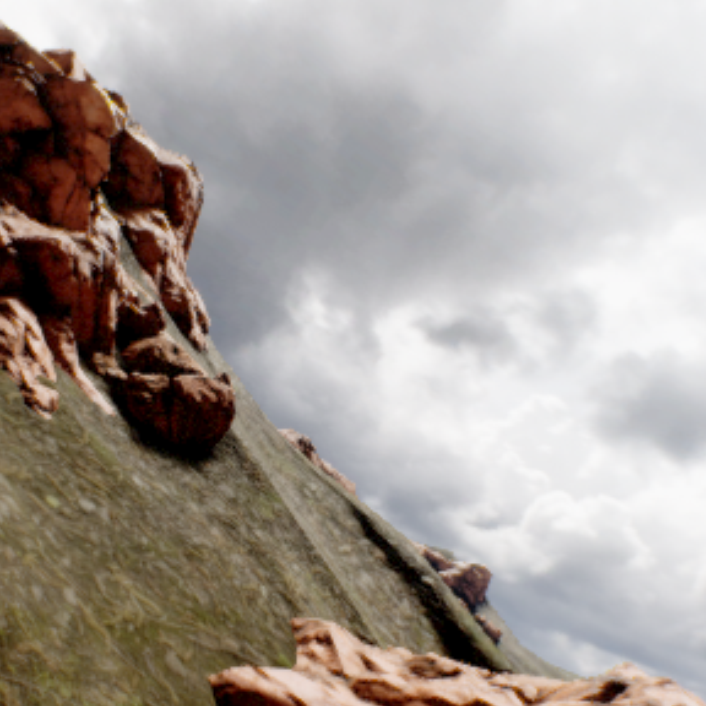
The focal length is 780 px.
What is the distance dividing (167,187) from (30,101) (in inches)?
830

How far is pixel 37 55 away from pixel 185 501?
1340 inches

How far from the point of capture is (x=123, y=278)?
5197 centimetres

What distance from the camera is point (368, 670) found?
3197 cm

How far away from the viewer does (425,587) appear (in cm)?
6505

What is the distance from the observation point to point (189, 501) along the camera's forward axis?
3722 centimetres

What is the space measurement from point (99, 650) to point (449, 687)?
1391 cm

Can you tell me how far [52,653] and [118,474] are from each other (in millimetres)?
13446

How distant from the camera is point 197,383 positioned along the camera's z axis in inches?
1747

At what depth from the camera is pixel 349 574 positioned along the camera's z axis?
58.2 metres

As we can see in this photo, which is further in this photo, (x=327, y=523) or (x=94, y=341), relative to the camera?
(x=327, y=523)

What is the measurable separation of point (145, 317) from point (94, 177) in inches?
390

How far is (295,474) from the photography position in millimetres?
66560

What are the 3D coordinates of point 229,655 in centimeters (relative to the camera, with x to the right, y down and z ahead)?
(-476, 1151, 2855)

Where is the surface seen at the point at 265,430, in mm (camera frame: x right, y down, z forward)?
(-8285, 7339, 71265)

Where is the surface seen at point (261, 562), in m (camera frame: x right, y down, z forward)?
(-4.60, 10.29, 37.17)

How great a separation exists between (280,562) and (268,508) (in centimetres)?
496

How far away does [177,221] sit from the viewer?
70.3 m

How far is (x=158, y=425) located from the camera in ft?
135
